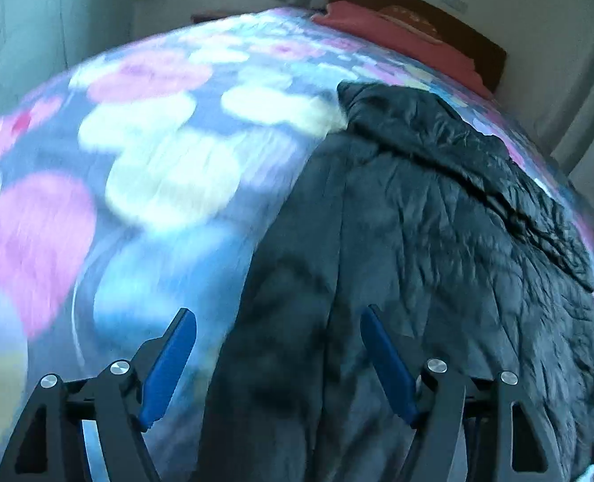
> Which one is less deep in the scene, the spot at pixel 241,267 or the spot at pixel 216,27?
The spot at pixel 241,267.
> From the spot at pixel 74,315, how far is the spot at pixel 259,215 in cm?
Approximately 12.9cm.
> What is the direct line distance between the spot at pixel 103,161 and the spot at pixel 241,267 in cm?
Approximately 14.3cm.
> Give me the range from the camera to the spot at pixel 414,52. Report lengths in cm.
Approximately 98.5cm.
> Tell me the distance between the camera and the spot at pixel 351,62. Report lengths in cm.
Approximately 52.8cm.
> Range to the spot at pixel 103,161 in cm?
Approximately 16.6cm.
